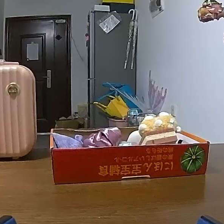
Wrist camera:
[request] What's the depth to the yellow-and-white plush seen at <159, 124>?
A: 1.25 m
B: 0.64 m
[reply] B
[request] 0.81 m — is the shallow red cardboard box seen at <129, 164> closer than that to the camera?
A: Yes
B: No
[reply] A
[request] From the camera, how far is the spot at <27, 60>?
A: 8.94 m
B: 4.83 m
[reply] B
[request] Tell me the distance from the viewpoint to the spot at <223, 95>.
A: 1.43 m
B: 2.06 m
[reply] A
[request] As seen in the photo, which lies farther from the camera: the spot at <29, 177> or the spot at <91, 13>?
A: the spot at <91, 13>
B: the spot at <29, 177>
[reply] A
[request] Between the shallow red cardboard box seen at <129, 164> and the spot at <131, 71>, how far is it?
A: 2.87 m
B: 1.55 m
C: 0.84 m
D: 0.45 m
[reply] A
